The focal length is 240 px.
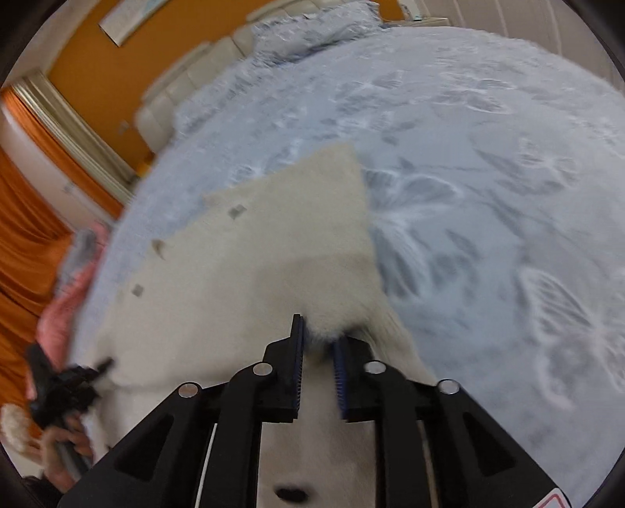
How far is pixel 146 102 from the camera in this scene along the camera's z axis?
1.141m

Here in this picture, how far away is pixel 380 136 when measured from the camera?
0.231 metres

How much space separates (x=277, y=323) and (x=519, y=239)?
172mm

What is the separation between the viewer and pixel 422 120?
0.217 metres

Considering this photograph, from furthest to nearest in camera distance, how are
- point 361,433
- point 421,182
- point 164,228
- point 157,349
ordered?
point 164,228 > point 157,349 > point 421,182 > point 361,433

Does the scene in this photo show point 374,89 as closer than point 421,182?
No

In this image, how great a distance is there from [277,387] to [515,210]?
6.98 inches

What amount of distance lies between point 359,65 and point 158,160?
131.1 centimetres

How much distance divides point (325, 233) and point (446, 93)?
0.272 m

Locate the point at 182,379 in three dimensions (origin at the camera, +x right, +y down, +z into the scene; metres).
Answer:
(-0.118, 0.105, 0.176)

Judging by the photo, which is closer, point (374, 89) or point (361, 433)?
point (361, 433)

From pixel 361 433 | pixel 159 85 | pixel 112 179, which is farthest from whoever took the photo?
pixel 112 179

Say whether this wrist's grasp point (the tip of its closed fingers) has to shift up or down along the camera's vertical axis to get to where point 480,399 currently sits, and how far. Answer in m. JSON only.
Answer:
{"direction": "down", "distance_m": 0.031}

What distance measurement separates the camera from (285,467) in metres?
0.103

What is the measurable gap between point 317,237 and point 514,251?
5.55 inches

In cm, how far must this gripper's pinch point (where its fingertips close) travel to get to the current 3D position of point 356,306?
2.7

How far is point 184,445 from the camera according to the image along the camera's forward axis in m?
0.044

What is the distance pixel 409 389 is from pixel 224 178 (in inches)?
15.50

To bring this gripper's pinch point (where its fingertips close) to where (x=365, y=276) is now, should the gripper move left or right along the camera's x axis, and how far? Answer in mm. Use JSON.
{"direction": "right", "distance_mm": 31}

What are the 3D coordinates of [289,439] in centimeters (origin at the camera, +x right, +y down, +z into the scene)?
(-1.4, 10.3, 11.3)

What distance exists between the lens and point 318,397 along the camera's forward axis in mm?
121

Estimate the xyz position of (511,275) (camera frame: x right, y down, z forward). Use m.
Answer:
(0.115, 0.007, 0.106)

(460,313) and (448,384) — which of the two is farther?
(460,313)

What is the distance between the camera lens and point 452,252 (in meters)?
0.133

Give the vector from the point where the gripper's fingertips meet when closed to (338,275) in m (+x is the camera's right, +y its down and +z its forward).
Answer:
(0.015, -0.028, 0.026)

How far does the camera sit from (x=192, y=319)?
21.0cm

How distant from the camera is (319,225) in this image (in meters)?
0.190
